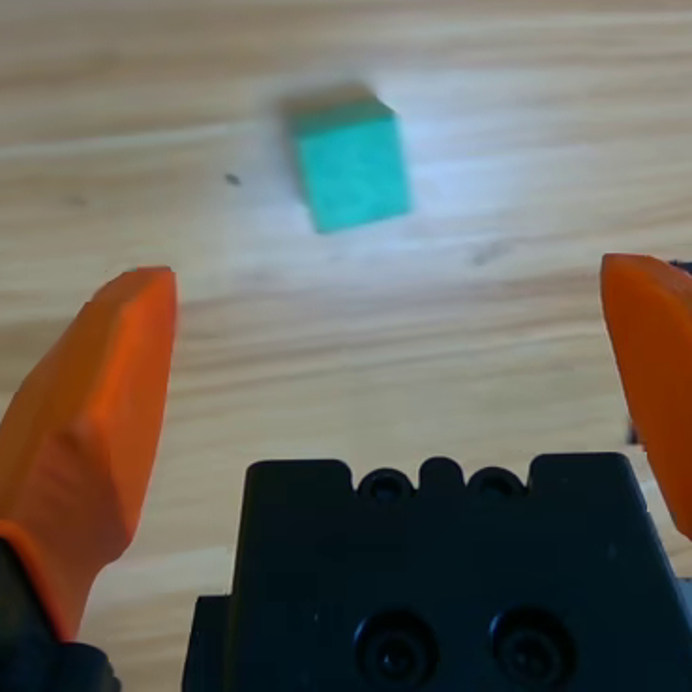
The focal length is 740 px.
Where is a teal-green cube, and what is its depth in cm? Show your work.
Location: (344, 143)
Endpoints: (301, 175), (400, 153)
Size in pixels = √((400 - 301)² + (175 - 153)²) = 101 px
Real size ≈ 3.9 cm
Distance from the camera = focal length · real size / size in pixels = 740 · 3.9 / 101 = 28.6 cm
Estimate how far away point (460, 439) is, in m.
0.379
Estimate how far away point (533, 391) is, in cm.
37.5
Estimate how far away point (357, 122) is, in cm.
28.2
